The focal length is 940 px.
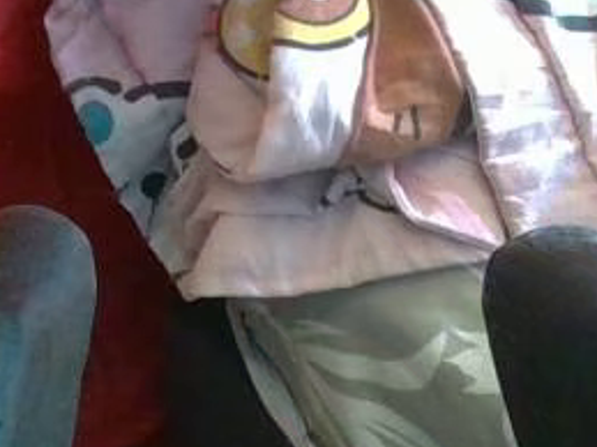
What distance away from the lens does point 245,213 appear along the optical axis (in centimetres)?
48.7

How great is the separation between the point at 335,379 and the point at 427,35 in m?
0.20

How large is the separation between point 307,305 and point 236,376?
5.54 inches

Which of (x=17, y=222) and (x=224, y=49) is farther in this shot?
(x=224, y=49)

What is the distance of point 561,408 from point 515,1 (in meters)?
0.43

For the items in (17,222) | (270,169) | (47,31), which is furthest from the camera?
(47,31)

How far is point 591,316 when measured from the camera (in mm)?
82

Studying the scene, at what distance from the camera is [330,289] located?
1.666 feet

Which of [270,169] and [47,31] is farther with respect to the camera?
[47,31]

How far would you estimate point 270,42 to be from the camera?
46.2 centimetres

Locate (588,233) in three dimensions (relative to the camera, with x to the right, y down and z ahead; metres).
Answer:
(0.030, 0.001, 0.098)

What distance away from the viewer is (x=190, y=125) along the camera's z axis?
497 mm

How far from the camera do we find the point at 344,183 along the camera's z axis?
491mm

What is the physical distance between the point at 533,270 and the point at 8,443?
0.185 feet

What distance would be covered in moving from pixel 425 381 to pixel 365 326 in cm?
4.3

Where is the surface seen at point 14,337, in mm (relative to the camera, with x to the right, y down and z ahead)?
(-22, 9, 71)

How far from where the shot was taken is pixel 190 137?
0.53 m

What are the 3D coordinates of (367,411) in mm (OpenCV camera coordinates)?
(39, 106, 526)

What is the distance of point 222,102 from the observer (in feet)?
1.57

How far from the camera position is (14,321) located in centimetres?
7.3

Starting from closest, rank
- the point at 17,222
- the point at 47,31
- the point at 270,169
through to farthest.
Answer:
the point at 17,222, the point at 270,169, the point at 47,31

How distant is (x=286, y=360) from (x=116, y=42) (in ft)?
0.72

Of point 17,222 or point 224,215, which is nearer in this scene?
point 17,222
